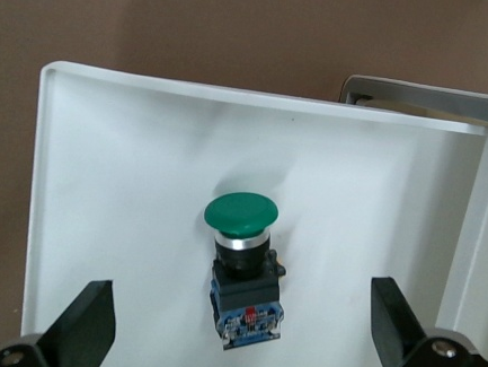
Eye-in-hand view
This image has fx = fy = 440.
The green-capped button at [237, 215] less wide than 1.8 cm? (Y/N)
N
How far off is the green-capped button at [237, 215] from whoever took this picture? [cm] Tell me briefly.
Estimated at 22.4 cm.
